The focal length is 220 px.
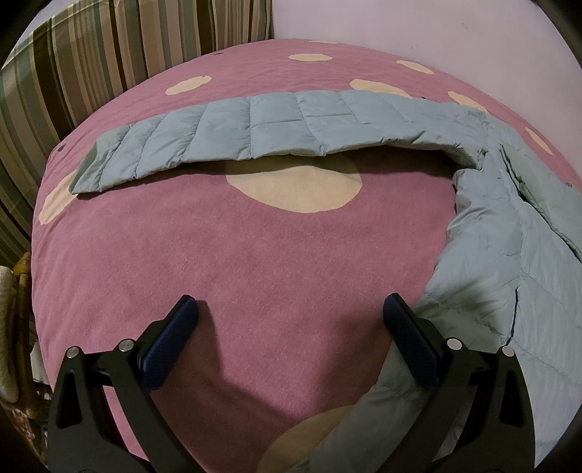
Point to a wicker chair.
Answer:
[18,345]

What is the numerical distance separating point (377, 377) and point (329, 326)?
0.035m

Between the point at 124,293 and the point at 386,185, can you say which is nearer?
the point at 124,293

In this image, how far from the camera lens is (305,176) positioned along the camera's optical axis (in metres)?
0.155

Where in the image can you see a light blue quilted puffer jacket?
(509,254)

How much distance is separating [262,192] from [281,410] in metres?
0.128

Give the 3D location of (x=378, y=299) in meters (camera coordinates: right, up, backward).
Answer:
(0.044, -0.033, -0.105)

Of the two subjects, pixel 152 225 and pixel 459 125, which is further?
pixel 459 125

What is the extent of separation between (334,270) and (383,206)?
5.9 centimetres

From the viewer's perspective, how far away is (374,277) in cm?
11.3

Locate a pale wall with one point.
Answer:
(436, 28)

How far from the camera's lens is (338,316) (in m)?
0.102

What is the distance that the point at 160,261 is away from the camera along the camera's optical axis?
119 mm

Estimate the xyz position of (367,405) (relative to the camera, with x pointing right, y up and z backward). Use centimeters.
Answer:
(3.4, -7.5, -7.4)

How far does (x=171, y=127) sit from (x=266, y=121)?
100mm

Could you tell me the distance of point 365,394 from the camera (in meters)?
0.079

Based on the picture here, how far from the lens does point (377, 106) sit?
0.665ft

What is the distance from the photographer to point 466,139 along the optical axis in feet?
0.528

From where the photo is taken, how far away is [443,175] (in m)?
0.161
